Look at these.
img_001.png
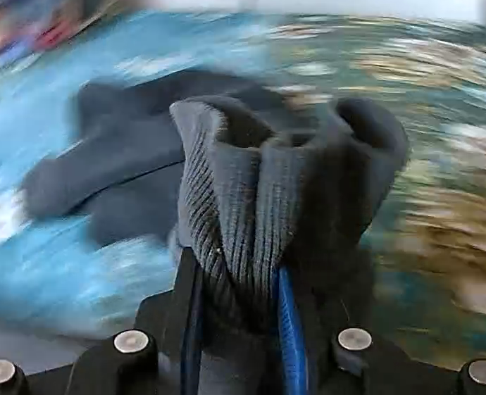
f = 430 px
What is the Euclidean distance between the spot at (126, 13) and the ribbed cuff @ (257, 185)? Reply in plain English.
Close to 161.1 centimeters.
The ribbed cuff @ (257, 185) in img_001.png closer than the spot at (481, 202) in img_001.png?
Yes.
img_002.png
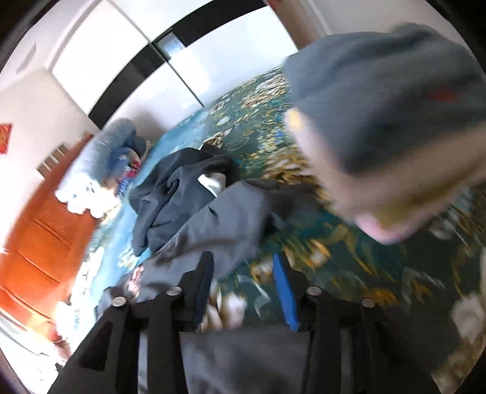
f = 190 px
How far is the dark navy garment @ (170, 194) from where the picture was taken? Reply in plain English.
Roughly 40.8 centimeters from the viewpoint.
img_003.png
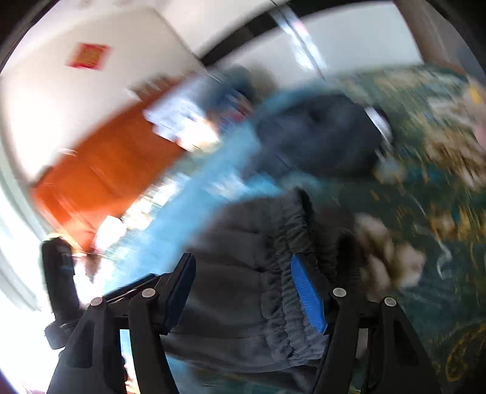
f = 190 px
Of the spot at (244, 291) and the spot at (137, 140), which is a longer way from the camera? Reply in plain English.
The spot at (137, 140), by depth.
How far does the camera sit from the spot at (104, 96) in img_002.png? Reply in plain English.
The camera is 124.3 centimeters from the spot at (104, 96) in img_002.png.
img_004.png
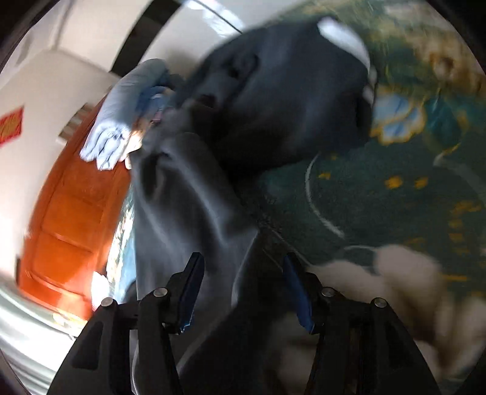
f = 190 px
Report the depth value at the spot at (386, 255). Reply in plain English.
I'd say 8.1 centimeters.
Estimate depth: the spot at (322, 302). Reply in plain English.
It's roughly 7.1 centimeters from the lens.
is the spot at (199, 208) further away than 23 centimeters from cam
No.
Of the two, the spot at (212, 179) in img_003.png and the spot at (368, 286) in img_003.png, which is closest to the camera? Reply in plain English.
The spot at (368, 286) in img_003.png, it seems.
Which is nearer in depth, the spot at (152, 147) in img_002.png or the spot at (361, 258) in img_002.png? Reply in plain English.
The spot at (361, 258) in img_002.png sits closer.
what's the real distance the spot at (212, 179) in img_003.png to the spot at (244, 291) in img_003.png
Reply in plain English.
Close to 48.9 centimeters.
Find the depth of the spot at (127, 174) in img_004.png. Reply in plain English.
Roughly 106.1 centimeters from the viewpoint.
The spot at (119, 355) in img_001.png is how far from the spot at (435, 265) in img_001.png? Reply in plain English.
roughly 35.6 centimeters
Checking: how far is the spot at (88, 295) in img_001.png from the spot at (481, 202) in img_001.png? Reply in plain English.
Looks like 42.0 centimeters.
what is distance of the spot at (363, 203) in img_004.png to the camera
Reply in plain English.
Its depth is about 10.3 centimeters.
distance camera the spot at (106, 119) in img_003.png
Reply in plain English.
Looks like 92.5 centimeters.
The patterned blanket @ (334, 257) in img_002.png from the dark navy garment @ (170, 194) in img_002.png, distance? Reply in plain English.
Straight line: 35.9 centimeters.
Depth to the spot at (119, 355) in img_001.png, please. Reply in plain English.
Somewhere near 7.1 centimeters.
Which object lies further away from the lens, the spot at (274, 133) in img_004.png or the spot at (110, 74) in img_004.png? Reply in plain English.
The spot at (110, 74) in img_004.png is farther.
